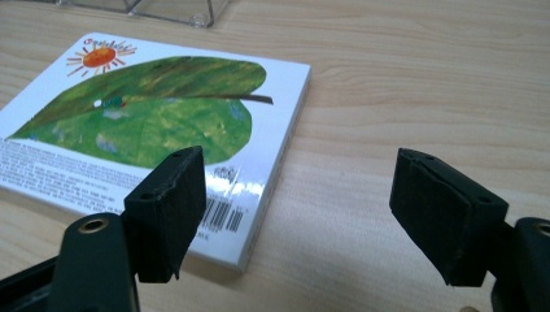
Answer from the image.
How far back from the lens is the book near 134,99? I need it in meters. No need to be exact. approx. 0.18 meters
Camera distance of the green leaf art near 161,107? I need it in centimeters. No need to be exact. approx. 17 centimeters
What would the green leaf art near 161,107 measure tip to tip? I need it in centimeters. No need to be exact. approx. 13 centimeters
